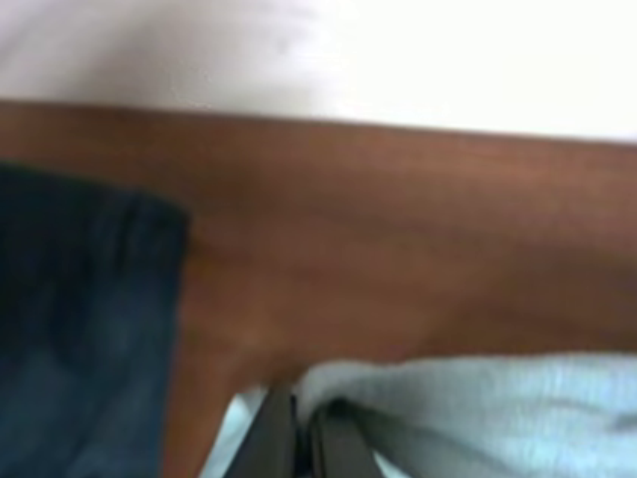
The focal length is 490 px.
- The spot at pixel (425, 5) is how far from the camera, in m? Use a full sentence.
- In camera coordinates, the spot at pixel (425, 5) has a depth of 0.218 m.
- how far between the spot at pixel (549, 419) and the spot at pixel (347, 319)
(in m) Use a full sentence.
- distance from the spot at pixel (549, 419) to the spot at pixel (347, 319) is roughly 0.107 m
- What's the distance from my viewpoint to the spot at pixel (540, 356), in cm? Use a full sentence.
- The spot at pixel (540, 356) sits 24.2 cm from the camera.
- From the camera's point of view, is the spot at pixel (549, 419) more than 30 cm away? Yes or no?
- no
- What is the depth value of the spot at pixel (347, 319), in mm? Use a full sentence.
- Seen from the camera, the spot at pixel (347, 319) lies at a depth of 271 mm.
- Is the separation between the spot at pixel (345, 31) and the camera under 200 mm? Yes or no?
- no
